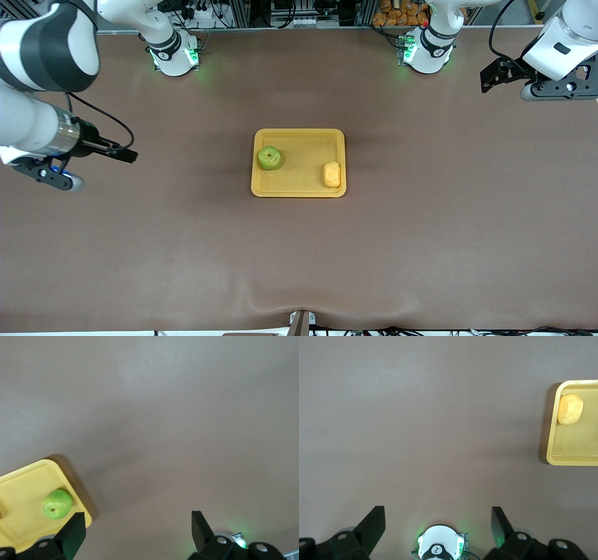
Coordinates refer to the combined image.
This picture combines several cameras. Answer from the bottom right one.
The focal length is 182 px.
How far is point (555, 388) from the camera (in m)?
0.54
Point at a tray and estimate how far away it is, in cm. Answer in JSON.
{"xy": [575, 458], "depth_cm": 59.5}
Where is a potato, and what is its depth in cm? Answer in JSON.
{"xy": [570, 408], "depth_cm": 51.8}
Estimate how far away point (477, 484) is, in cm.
65.1
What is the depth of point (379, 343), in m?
0.54
